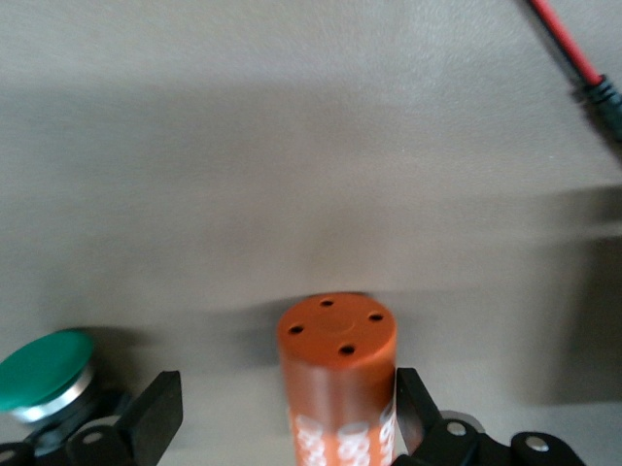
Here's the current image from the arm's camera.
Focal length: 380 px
Using depth, how far is pixel (x=266, y=397) from pixel (x=603, y=388)? Round it. Reply in plain English.
=> That's roughly 17cm.
Which one is deeper in the image, pixel (x=378, y=130) or pixel (x=266, y=397)? Reply in plain English.
=> Farther: pixel (x=266, y=397)
Along the viewing direction, how far away is pixel (x=603, y=388)? Round it. Reply in plain English.
=> Estimated at 19cm.
